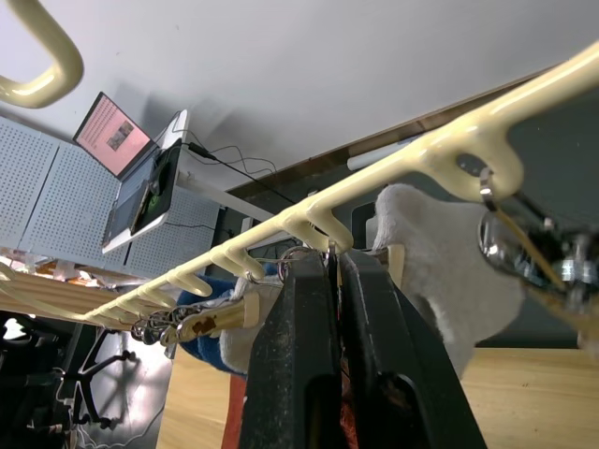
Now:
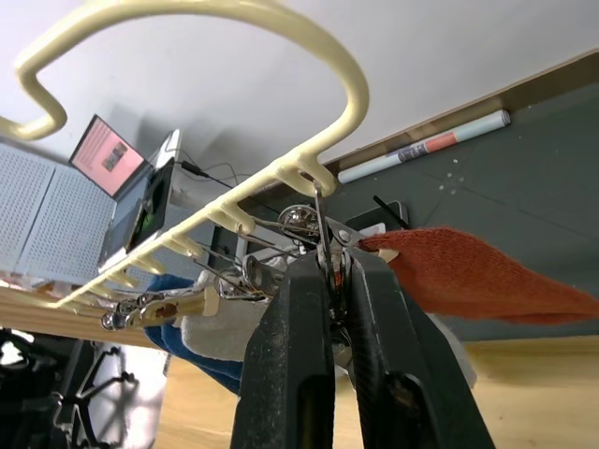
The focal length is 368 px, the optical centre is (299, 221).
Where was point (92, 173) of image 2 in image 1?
[96, 152]
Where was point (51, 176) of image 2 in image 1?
[55, 153]
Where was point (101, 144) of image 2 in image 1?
[106, 122]
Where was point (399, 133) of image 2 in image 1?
[410, 121]
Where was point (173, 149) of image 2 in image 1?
[180, 130]
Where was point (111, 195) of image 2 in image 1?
[116, 175]
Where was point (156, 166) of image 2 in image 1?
[163, 146]
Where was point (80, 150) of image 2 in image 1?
[85, 127]
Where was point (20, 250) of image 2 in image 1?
[23, 227]
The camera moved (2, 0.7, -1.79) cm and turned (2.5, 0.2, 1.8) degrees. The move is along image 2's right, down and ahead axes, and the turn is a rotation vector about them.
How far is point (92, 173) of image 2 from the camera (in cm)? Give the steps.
Same point in image 1: (96, 152)
Lens distortion: small
Without the rotation = (96, 152) rotated by (-2.5, -0.2, -1.8) degrees = (94, 175)
Parallax in x = 94 - 92 = 2 px, too small to triangulate
Depth ≈ 137.4 cm
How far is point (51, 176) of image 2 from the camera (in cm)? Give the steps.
Same point in image 1: (55, 153)
Lens distortion: small
Without the rotation = (55, 153) rotated by (-2.5, -0.2, -1.8) degrees = (53, 177)
Parallax in x = 53 - 51 = 2 px, too small to triangulate
Depth ≈ 144.7 cm
